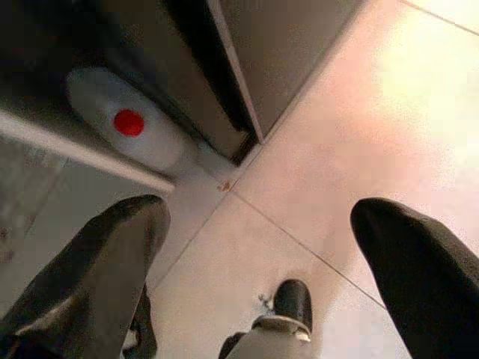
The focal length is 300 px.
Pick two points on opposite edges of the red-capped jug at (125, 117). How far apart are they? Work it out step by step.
Real size ≈ 28.2 cm
Opposite edges: (73, 71), (185, 171)
Size in pixels = √((185 − 73)² + (171 − 71)²) = 150 px
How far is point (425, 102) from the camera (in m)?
0.61
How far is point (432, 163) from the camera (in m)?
0.59
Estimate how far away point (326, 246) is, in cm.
60.1
